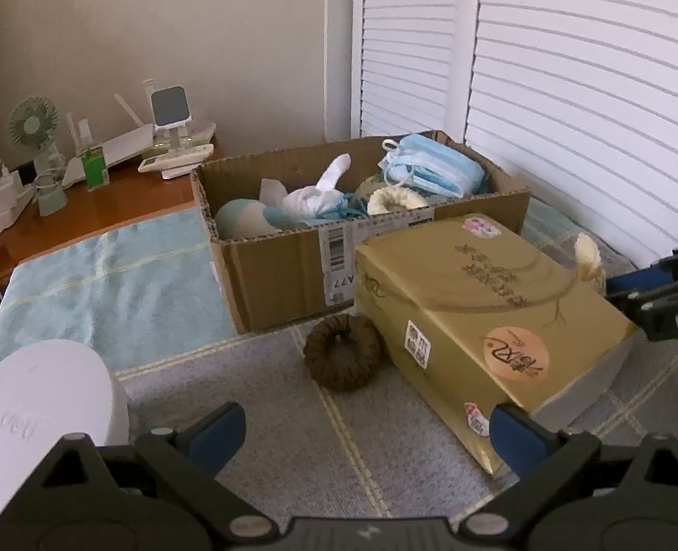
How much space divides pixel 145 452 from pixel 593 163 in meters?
0.433

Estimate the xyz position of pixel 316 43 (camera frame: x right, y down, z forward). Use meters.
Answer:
(-0.062, -0.551, 0.839)

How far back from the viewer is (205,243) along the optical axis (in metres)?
0.340

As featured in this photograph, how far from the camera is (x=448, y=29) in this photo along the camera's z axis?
0.527 meters

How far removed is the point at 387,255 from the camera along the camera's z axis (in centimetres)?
21.1

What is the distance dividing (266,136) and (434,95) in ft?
1.504

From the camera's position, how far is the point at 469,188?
27.8cm

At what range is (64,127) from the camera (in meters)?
0.695

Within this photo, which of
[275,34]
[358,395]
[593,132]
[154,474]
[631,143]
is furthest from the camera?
[275,34]

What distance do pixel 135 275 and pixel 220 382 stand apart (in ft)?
0.488

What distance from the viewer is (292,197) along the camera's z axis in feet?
0.960

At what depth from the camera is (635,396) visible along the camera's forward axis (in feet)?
0.624

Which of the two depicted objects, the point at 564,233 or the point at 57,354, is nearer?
the point at 57,354

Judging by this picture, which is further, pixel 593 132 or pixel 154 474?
pixel 593 132

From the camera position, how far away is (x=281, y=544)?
0.052 meters

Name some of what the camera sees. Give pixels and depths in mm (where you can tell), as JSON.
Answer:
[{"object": "grey-and-teal blanket", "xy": [102, 284], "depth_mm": 301}, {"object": "white router", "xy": [129, 147], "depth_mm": 695}, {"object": "small green fan", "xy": [32, 125]}]

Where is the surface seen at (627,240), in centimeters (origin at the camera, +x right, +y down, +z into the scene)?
(28.5, -4.2, 32.5)

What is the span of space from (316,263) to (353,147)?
0.156 metres
